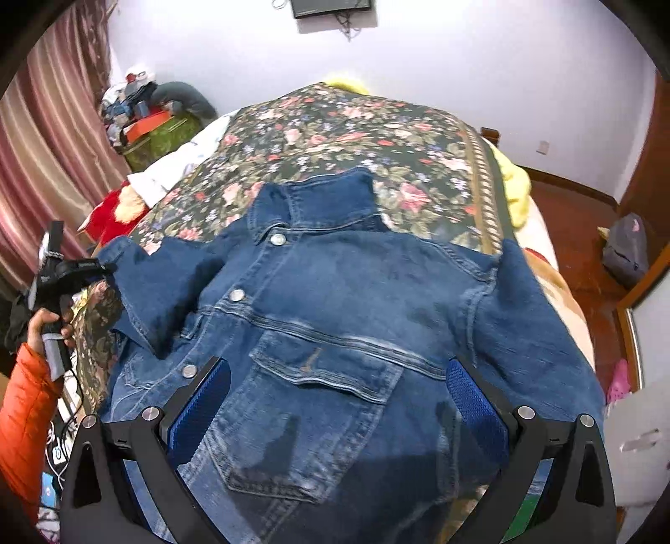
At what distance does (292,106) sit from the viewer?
1.996ft

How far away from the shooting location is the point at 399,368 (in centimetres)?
19.2

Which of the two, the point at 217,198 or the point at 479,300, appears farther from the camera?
the point at 217,198

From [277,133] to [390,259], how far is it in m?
0.524

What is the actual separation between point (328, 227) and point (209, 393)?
0.875ft

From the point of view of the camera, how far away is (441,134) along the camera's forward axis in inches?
17.78

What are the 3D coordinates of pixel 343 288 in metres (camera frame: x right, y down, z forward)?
(0.006, 0.005, 0.261)

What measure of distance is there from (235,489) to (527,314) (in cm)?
22.3

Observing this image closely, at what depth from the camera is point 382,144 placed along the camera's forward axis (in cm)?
42.3

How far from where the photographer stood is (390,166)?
14.84 inches

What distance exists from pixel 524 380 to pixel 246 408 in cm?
20.6

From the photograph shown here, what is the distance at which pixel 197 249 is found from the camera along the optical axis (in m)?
0.368

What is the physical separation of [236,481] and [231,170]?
56.8 centimetres

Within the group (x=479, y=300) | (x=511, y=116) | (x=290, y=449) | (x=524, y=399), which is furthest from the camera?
(x=511, y=116)

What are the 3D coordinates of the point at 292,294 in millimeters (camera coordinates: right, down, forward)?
(-47, 12, 268)

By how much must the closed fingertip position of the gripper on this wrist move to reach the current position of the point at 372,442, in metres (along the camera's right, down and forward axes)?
(0.022, 0.071, 0.021)

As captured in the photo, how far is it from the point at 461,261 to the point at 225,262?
0.311 metres

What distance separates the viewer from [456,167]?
0.378 m

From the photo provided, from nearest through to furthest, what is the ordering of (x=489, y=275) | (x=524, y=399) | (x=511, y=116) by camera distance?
(x=524, y=399)
(x=489, y=275)
(x=511, y=116)

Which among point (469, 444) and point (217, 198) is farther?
point (217, 198)

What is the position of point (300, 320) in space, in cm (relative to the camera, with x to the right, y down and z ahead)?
(-3.5, 3.5, 24.4)

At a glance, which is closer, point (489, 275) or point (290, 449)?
point (290, 449)

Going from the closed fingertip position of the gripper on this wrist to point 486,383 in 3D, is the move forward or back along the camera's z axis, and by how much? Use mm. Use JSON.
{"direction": "back", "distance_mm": 48}

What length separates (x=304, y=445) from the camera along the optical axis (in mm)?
149

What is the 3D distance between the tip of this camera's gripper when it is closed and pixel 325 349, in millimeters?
88

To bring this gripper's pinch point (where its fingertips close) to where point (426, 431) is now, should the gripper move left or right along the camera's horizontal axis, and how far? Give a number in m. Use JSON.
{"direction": "right", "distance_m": 0.062}

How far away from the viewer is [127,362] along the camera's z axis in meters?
0.269
